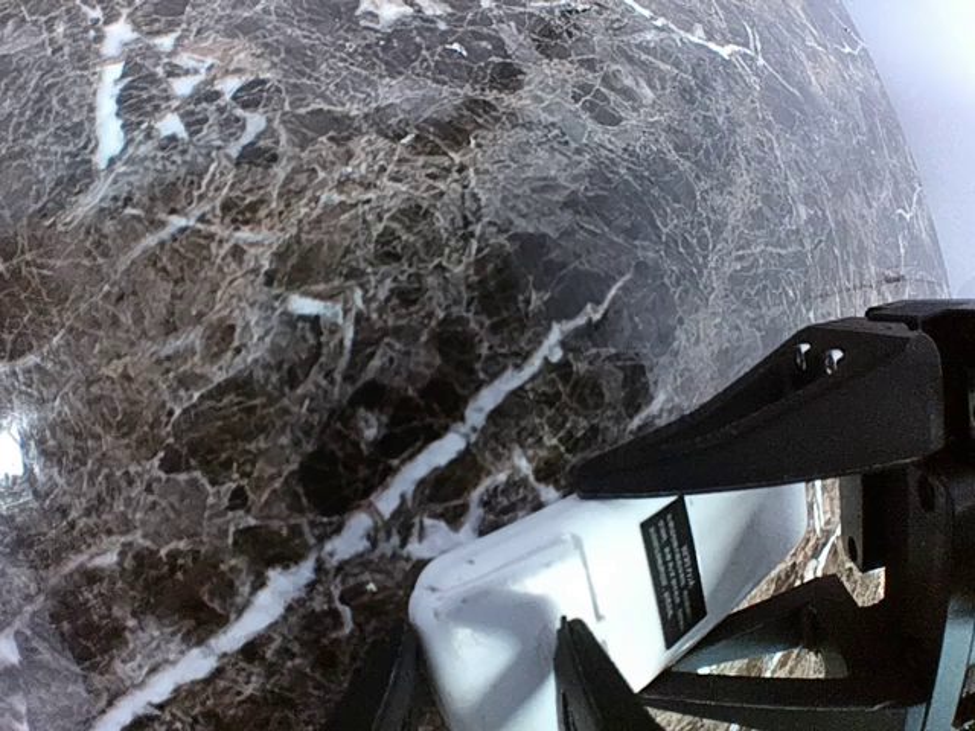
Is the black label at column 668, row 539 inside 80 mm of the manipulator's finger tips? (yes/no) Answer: yes
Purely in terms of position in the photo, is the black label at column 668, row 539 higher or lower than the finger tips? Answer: higher
